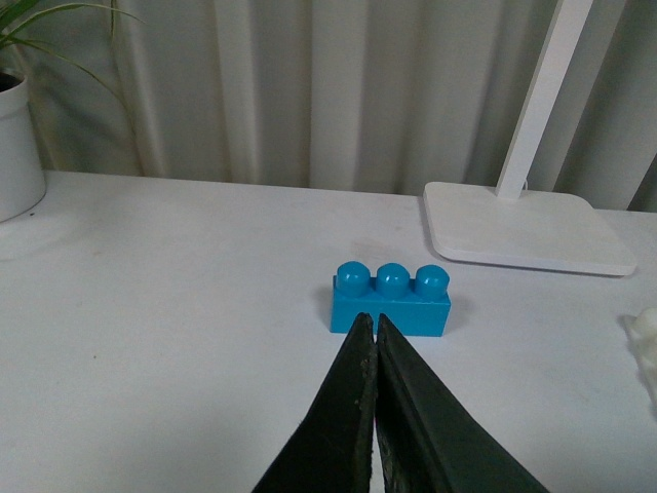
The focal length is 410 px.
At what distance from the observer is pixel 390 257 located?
1.508 feet

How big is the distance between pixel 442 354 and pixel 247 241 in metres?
0.248

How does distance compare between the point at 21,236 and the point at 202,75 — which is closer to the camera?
the point at 21,236

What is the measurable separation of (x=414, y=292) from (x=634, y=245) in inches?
13.84

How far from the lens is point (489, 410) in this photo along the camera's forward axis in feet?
0.997

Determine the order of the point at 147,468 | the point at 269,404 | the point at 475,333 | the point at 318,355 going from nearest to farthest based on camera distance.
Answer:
the point at 147,468, the point at 269,404, the point at 318,355, the point at 475,333

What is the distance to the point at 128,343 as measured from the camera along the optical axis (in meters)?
0.341

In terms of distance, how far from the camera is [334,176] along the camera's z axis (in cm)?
63.5

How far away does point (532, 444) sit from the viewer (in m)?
0.284

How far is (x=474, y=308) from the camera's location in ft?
1.297

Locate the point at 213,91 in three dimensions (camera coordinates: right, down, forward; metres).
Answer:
(-0.168, -0.234, 0.596)

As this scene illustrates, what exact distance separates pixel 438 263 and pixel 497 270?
64mm

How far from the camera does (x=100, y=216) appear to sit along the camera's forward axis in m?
0.503

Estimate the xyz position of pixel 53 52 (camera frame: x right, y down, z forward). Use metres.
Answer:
(-0.369, -0.269, 0.547)

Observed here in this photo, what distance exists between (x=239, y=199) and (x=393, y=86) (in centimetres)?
27.1

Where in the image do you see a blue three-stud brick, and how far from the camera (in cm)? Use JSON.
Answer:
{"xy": [390, 299], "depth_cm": 33.9}

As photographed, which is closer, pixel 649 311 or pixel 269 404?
pixel 269 404

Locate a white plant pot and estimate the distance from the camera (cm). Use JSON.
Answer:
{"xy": [18, 144], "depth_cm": 47.2}

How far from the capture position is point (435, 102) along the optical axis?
1.890 feet
